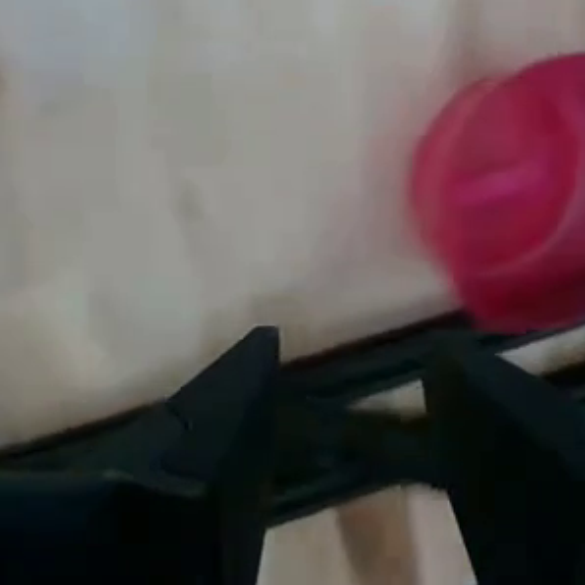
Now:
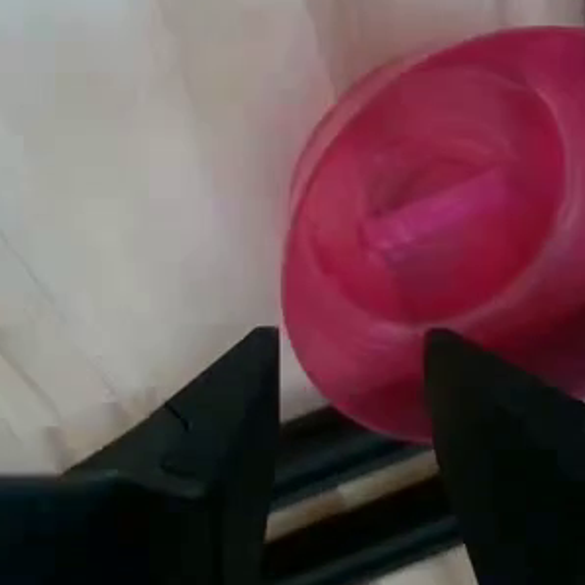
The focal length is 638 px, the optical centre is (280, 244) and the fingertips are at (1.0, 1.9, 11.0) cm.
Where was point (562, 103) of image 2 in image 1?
[584, 116]
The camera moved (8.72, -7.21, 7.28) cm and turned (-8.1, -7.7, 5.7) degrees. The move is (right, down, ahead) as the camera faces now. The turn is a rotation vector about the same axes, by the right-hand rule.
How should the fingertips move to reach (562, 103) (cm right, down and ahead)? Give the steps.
Same point in image 1: (584, 116)
Lens distortion: small
Without the rotation = (584, 116) rotated by (8.1, 7.7, -5.7) degrees = (693, -34)
Disparity in y = -34 - 103 = -137 px
Pixels from centre = -34 - 244 = -278 px
Depth = (focal length * move down - pixels from centre * move ahead) / disparity = (638 * (-7.21) - (-278) * 7.28) / (-137) = (-4599.98 - (-2023.84)) / (-137) = -2576.14 / (-137) = 18.8 cm
Right of the camera = (x - centre x) * depth / focal length = (562 - 280) * 18.8 / 638 = 8.3 cm
Down from the camera = (y - centre y) * depth / focal length = (103 - 244) * 18.8 / 638 = -4.2 cm
Offset = (right, down, depth) - fingertips = (8.3, -4.2, 18.8) - (1.0, 1.9, 11.0) = (7.3, -6.1, 7.8) cm
Between the fingers? no
